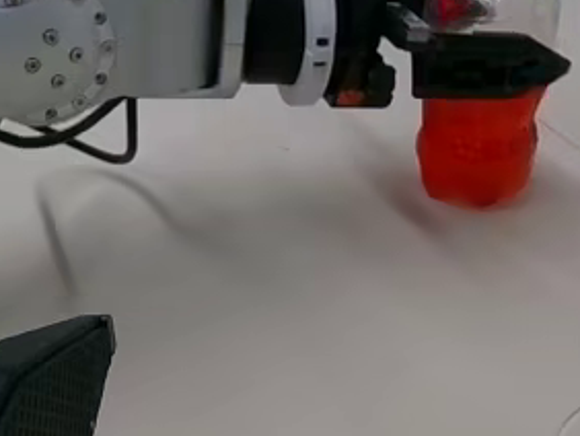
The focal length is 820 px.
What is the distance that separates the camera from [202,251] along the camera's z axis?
0.39 meters

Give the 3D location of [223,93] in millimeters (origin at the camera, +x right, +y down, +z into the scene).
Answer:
(-29, -54, 361)

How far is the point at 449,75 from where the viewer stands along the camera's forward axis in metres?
0.37

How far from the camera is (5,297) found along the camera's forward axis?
0.36m

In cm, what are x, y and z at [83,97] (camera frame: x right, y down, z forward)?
(-8.1, -4.7, 32.5)

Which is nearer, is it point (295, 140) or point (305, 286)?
point (305, 286)

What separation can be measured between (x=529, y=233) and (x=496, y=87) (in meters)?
0.08

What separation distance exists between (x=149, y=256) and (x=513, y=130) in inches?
7.43

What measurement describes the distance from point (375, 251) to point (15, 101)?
177 millimetres

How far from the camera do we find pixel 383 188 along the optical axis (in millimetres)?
442

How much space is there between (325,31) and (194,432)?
0.18m

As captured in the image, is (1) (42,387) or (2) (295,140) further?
(2) (295,140)

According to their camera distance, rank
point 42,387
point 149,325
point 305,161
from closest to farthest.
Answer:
1. point 42,387
2. point 149,325
3. point 305,161

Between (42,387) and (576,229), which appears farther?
(576,229)

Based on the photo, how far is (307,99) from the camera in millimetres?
375

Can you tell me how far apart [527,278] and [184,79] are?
7.06 inches

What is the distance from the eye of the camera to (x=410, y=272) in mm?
378

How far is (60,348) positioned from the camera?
0.286 ft

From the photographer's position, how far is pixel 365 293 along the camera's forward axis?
36.5cm

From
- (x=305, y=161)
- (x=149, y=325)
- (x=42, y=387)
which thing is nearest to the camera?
(x=42, y=387)

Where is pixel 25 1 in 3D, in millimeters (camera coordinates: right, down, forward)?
(-95, -78, 297)

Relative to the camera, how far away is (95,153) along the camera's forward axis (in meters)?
0.47

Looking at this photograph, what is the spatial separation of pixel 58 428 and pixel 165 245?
12.44 inches
